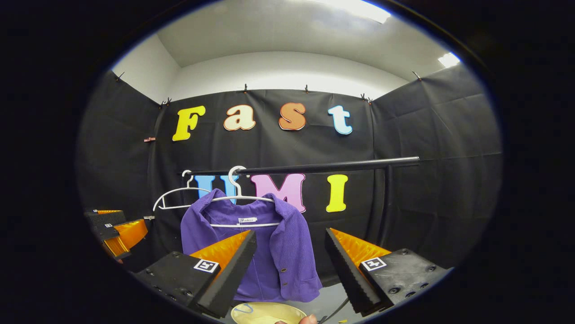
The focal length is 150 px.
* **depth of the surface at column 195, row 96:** 85 cm.
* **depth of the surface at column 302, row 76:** 117 cm.
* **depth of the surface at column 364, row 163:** 23 cm.
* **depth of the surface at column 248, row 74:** 106 cm.
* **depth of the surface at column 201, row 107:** 87 cm.
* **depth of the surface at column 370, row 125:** 107 cm.
